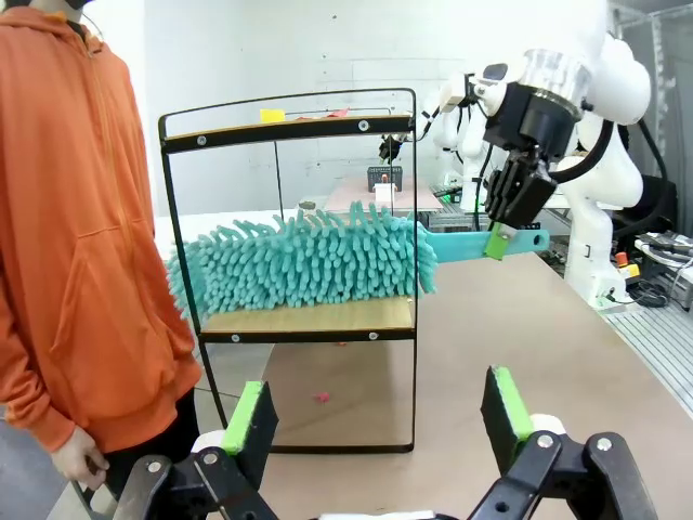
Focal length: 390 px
the orange hoodie at pixel (76, 217)–the fluffy teal duster at pixel (304, 261) distance (centimeters) = 29
the spot at (306, 319)–the spot at (515, 77) distance (centimeters) = 32
the spot at (657, 454)–the spot at (321, 25) distance (centimeters) = 375
the spot at (399, 342)–the spot at (471, 23) distance (centimeters) = 355
estimated depth of the orange hoodie at pixel (76, 217) (centimeters) = 37
closer to viewer the spot at (515, 77) vs the spot at (471, 23) = spot at (515, 77)
